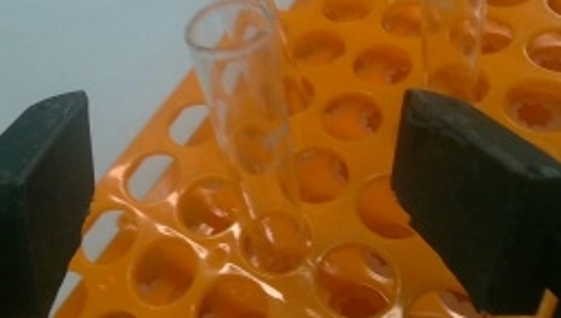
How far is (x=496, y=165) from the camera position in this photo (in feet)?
0.25

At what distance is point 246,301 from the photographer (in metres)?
0.12

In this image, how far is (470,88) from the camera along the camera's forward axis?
0.15m

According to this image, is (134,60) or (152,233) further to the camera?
(134,60)

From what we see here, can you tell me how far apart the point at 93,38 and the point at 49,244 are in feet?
0.72

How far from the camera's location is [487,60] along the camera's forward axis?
0.503 ft

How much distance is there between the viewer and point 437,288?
4.68 inches

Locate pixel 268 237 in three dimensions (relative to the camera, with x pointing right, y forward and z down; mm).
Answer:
(-4, 130, 21)

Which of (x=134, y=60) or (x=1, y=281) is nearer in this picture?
(x=1, y=281)

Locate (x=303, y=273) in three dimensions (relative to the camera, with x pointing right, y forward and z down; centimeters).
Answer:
(0.5, 12.4, 2.9)

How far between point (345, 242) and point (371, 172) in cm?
2.2

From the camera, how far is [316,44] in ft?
0.56

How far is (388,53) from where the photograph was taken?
0.16m

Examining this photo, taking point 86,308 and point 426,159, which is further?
point 86,308

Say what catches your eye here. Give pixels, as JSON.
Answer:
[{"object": "clear test tube", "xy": [244, 97]}, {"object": "orange rack", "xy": [450, 84]}]

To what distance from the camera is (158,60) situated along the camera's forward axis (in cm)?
24.5

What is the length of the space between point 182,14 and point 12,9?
131 mm
